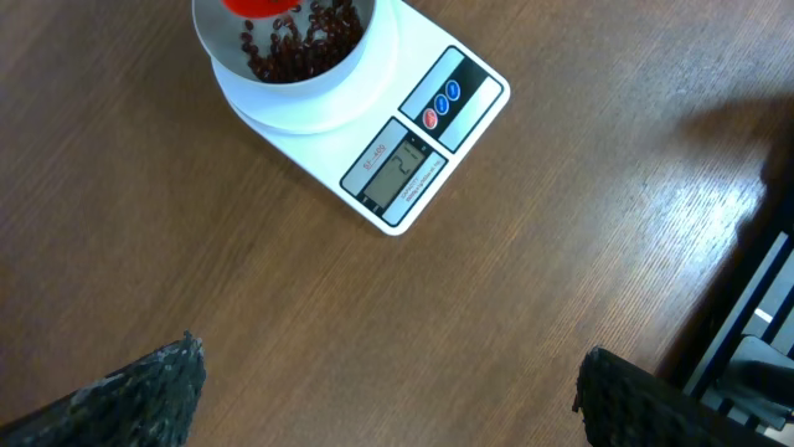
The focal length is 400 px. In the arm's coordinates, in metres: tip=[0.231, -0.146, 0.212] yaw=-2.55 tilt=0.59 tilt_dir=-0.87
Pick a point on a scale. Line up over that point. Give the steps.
Scale: at (381, 134)
Spot straight below the gripper: (414, 304)
Offset right in the image ≈ -0.026 m
Offset up in the image ≈ 0.130 m
Image right, in the arm's axes = (cos(yaw), sin(yaw)) = (cos(-2.55), sin(-2.55)) = (-0.830, -0.558)
Image up, in the arm's axes = (-sin(yaw), cos(yaw)) = (0.558, -0.830)
Move = offset right × image right + offset up × image up = -0.026 × (-0.830, -0.558) + 0.130 × (0.558, -0.830) = (0.094, -0.093) m
Goal = tip + move = (0.231, -0.146) + (0.094, -0.093) = (0.325, -0.239) m
Distance to move = √(0.094² + (-0.093)²) = 0.132 m
Already lined up (within 0.02 m)? 0.132 ≥ 0.02, so no
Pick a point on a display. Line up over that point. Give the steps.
Display: at (406, 159)
Spot straight below the gripper: (414, 304)
Offset right in the image ≈ -0.007 m
Offset up in the image ≈ 0.111 m
Image right, in the arm's axes = (cos(yaw), sin(yaw)) = (cos(-2.55), sin(-2.55)) = (-0.830, -0.558)
Image up, in the arm's axes = (-sin(yaw), cos(yaw)) = (0.558, -0.830)
Move = offset right × image right + offset up × image up = -0.007 × (-0.830, -0.558) + 0.111 × (0.558, -0.830) = (0.068, -0.088) m
Goal = tip + move = (0.231, -0.146) + (0.068, -0.088) = (0.299, -0.234) m
Distance to move = √(0.068² + (-0.088)²) = 0.111 m
Already lined up (within 0.02 m)? 0.111 ≥ 0.02, so no
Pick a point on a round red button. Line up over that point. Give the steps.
Round red button: at (428, 117)
Spot straight below the gripper: (414, 304)
Offset right in the image ≈ 0.010 m
Offset up in the image ≈ 0.144 m
Image right, in the arm's axes = (cos(yaw), sin(yaw)) = (cos(-2.55), sin(-2.55)) = (-0.830, -0.558)
Image up, in the arm's axes = (-sin(yaw), cos(yaw)) = (0.558, -0.830)
Move = offset right × image right + offset up × image up = 0.010 × (-0.830, -0.558) + 0.144 × (0.558, -0.830) = (0.072, -0.125) m
Goal = tip + move = (0.231, -0.146) + (0.072, -0.125) = (0.303, -0.271) m
Distance to move = √(0.072² + (-0.125)²) = 0.144 m
Already lined up (within 0.02 m)? 0.144 ≥ 0.02, so no
